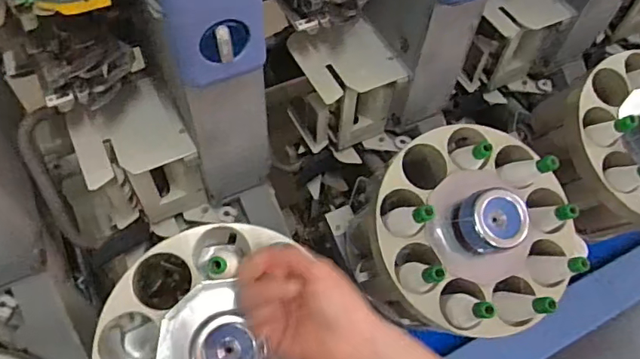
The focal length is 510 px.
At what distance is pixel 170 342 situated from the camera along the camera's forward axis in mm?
489

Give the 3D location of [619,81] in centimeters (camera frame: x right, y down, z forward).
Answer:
(40.8, -13.4, 69.2)

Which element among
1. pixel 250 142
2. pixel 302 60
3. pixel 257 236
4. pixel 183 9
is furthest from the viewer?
pixel 302 60

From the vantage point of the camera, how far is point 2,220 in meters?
0.580

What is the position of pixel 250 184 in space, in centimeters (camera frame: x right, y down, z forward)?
(-9.6, 0.7, 70.2)

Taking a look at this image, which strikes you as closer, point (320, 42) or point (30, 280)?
point (30, 280)

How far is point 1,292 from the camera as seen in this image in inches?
25.53

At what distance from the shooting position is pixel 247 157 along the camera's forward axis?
25.47 inches

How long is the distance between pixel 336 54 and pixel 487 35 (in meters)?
0.281

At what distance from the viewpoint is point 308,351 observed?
1.285 ft

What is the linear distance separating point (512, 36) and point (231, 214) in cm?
54.0

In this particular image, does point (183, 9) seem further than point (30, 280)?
No

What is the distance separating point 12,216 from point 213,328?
0.994 feet

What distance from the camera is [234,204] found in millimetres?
765

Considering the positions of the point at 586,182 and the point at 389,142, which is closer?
the point at 586,182

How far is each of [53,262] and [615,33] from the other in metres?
1.085

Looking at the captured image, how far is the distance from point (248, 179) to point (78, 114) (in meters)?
0.231

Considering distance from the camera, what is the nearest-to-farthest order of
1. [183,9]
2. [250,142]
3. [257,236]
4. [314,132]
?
[183,9] → [257,236] → [250,142] → [314,132]

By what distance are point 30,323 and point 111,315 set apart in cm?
23.8

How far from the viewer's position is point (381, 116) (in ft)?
2.707

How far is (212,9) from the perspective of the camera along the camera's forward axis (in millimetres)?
437

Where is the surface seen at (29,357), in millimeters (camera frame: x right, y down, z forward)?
(-354, 217, 619)

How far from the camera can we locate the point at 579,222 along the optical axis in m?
0.760
